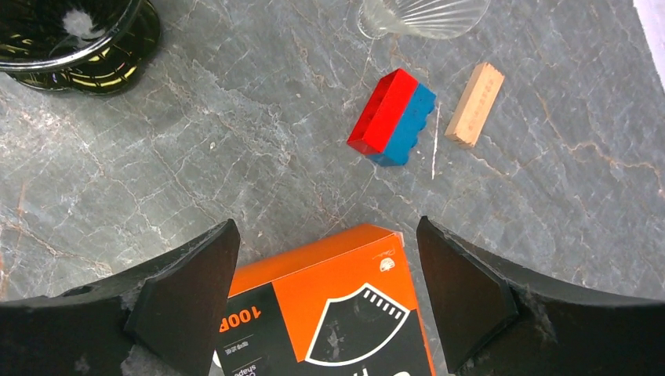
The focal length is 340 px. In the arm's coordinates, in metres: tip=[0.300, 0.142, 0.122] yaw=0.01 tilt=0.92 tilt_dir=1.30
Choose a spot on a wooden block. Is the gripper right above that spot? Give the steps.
Wooden block: at (478, 95)
Where the gripper would land: (277, 208)
Gap right in the picture ~ 0.176 m
Gap up in the picture ~ 0.096 m
Picture right, in the arm's axes = (cos(yaw), sin(yaw)) = (cos(0.01), sin(0.01)) = (1.000, 0.010)
Picture up, in the arm's axes = (-sin(yaw), cos(yaw)) = (-0.010, 1.000)
Move = gap right * picture right + gap up * picture up = 0.176 * (1.000, 0.010) + 0.096 * (-0.010, 1.000) = (0.175, 0.098) m
New position = tip + move = (0.300, 0.142) + (0.175, 0.098) = (0.475, 0.240) m
Distance to move = sqrt(0.175**2 + 0.098**2) = 0.201 m
Lined up (within 0.02 m)? 0.201 >= 0.02, so no
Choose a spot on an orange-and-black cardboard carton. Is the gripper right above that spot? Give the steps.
Orange-and-black cardboard carton: at (321, 319)
Where the gripper would land: (277, 208)
Gap right in the picture ~ 0.017 m
Gap up in the picture ~ -0.067 m
Picture right, in the arm's axes = (cos(yaw), sin(yaw)) = (cos(0.01), sin(0.01)) = (1.000, 0.010)
Picture up, in the arm's axes = (-sin(yaw), cos(yaw)) = (-0.010, 1.000)
Move = gap right * picture right + gap up * picture up = 0.017 * (1.000, 0.010) + (-0.067) * (-0.010, 1.000) = (0.018, -0.067) m
New position = tip + move = (0.300, 0.142) + (0.018, -0.067) = (0.318, 0.075) m
Distance to move = sqrt(0.018**2 + (-0.067)**2) = 0.069 m
Lined up (within 0.02 m)? 0.069 >= 0.02, so no
